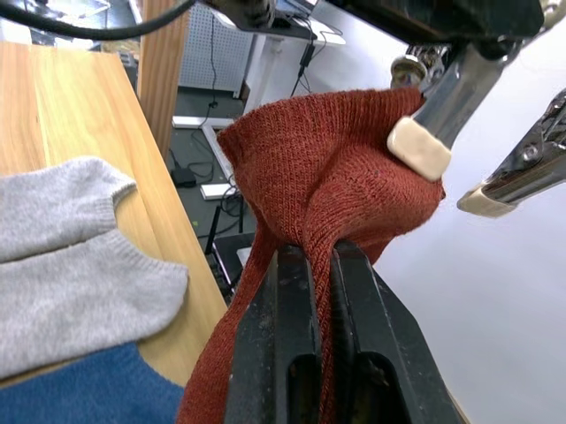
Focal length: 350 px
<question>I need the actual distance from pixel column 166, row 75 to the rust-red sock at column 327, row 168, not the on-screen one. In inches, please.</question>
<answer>roughly 17.2 in</answer>
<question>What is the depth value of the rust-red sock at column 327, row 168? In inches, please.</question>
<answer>Depth: 3.9 in.</answer>
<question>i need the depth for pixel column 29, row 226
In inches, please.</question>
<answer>I'd estimate 9.9 in.</answer>
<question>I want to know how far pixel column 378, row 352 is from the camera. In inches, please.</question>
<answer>Depth: 2.3 in.</answer>
